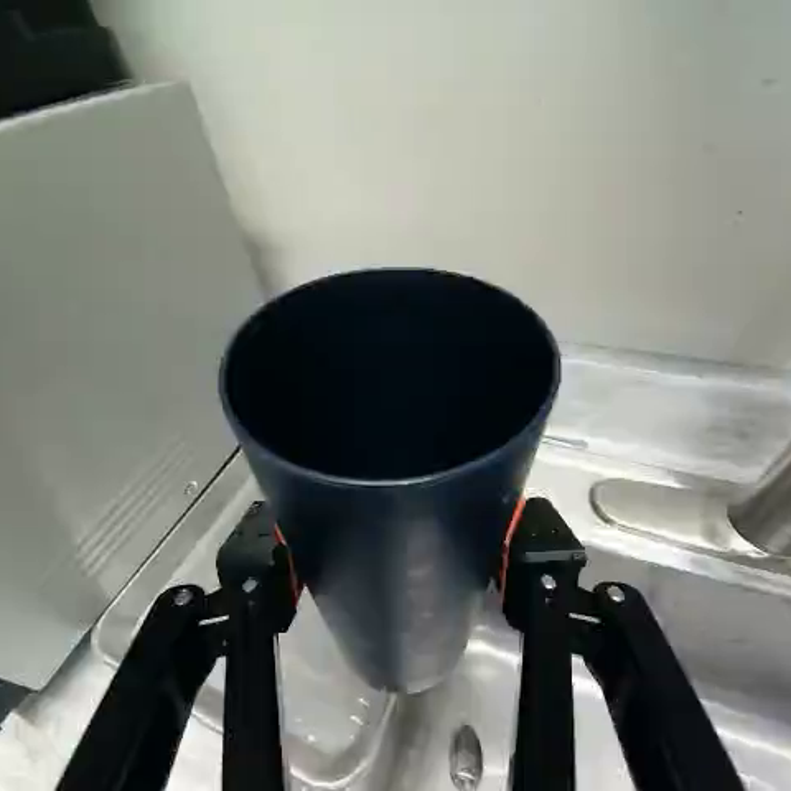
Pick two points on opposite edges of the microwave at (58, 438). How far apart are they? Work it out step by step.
True size ≈ 36.2 cm
Opposite edges: (58, 107), (58, 666)
Size in the image = 666 - 107 = 559 px
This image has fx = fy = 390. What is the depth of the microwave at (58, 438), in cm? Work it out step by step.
Distance = focal length · true size / size in the image = 390 · 36.2 / 559 = 25.3 cm
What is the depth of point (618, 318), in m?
0.360
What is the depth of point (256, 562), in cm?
12.0
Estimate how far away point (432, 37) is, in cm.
27.2
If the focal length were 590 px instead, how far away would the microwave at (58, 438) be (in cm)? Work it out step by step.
Distance = focal length · true size / size in the image = 590 · 36.2 / 559 = 38.2 cm
